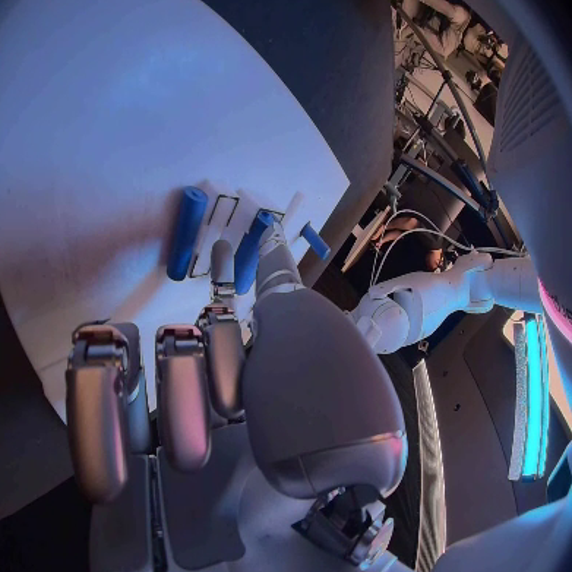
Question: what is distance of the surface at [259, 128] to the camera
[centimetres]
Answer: 11.3

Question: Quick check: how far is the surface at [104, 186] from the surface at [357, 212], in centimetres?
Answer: 59.1

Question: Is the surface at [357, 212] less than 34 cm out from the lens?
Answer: nope

